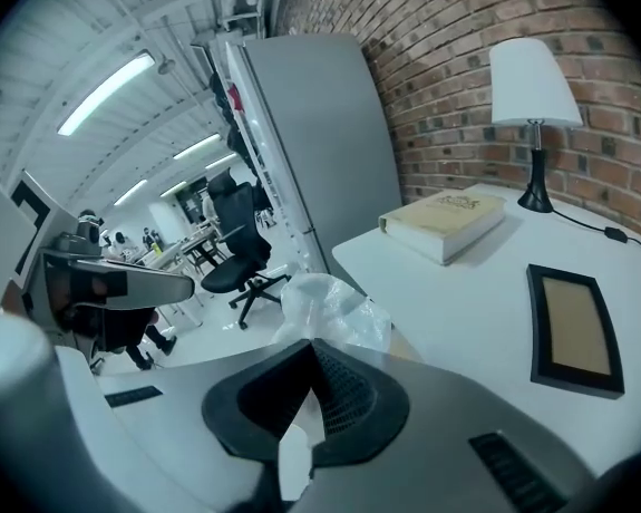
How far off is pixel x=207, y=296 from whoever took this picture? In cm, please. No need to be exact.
About 193 cm from the camera.
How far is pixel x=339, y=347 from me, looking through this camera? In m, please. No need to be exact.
It's 0.10 m away.
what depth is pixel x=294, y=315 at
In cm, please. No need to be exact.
Approximately 13 cm.
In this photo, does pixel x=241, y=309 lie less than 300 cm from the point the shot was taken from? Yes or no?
yes
